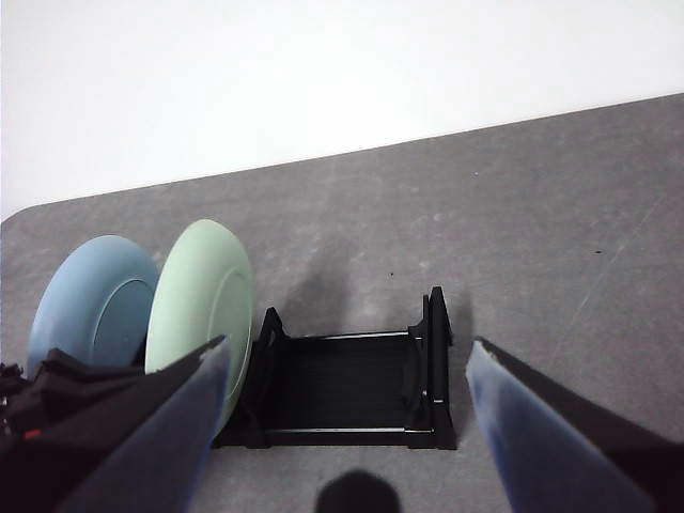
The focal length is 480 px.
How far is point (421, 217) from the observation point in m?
0.64

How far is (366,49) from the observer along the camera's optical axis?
0.70 metres

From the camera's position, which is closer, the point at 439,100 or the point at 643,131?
the point at 643,131

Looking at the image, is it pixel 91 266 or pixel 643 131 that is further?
pixel 643 131

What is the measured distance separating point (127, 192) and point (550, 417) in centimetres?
94.7

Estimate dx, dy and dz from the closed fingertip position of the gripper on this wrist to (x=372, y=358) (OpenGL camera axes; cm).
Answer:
(2.3, -8.1, -36.3)

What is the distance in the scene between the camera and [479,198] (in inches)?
25.12

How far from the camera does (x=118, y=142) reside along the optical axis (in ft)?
2.81

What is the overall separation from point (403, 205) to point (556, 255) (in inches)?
8.50

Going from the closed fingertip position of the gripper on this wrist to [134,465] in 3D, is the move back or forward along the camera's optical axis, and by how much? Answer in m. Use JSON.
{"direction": "back", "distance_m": 0.050}

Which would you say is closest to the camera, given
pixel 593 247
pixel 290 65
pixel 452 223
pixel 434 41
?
pixel 593 247

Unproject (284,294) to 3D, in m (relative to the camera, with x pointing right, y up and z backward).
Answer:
(-0.083, -0.050, -0.607)

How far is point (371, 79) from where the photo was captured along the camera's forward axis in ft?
2.40

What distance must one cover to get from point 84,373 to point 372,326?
0.28 metres

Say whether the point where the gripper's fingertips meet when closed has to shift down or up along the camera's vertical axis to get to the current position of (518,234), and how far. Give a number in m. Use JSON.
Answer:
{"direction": "up", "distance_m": 0.050}

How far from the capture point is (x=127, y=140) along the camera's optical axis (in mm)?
851

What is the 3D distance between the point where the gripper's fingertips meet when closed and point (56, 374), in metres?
0.29

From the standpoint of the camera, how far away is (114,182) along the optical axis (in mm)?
916

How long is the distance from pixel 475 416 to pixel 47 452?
414 mm

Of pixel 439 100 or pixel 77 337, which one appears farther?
pixel 439 100

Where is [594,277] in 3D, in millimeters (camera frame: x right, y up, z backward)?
(253, -23, -502)

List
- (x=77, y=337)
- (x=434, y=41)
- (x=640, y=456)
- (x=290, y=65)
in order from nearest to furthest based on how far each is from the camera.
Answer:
1. (x=640, y=456)
2. (x=77, y=337)
3. (x=434, y=41)
4. (x=290, y=65)

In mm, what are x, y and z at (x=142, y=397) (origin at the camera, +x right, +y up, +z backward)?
(-40, -27, -93)

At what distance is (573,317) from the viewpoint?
0.47 m

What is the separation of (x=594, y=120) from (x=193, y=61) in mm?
600

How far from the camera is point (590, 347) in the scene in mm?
447

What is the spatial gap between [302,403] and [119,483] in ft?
1.36
